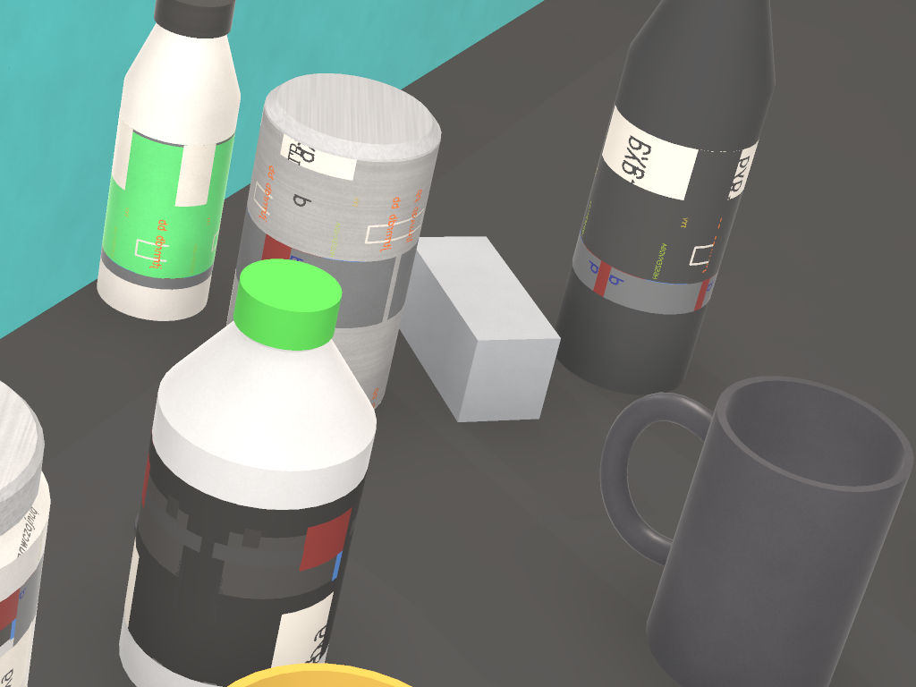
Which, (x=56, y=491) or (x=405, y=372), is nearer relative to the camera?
(x=56, y=491)

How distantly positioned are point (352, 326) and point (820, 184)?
1.322ft

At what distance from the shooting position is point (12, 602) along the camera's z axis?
521 millimetres

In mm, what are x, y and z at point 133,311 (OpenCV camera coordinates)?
(-131, -13, 831)

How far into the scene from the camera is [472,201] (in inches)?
38.77

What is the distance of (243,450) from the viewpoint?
0.589 metres

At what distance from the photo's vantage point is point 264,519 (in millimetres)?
598

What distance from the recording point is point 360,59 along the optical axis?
164.5 cm

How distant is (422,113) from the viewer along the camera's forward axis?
76.2 cm

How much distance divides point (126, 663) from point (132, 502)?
9.0 cm

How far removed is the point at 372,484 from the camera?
766 mm

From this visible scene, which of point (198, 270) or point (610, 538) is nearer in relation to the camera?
point (610, 538)

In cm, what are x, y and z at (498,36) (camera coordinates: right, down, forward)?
(2.3, -17.6, 117.3)

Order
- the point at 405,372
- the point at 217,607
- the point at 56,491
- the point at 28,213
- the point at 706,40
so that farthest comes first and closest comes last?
the point at 28,213 → the point at 405,372 → the point at 706,40 → the point at 56,491 → the point at 217,607

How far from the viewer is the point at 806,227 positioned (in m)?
1.037

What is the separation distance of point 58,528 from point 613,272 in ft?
0.843

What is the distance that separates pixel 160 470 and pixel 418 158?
184 mm

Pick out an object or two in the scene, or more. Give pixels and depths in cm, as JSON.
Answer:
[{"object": "can", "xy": [344, 202], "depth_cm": 73.6}, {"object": "bottle", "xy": [171, 164], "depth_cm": 79.7}]
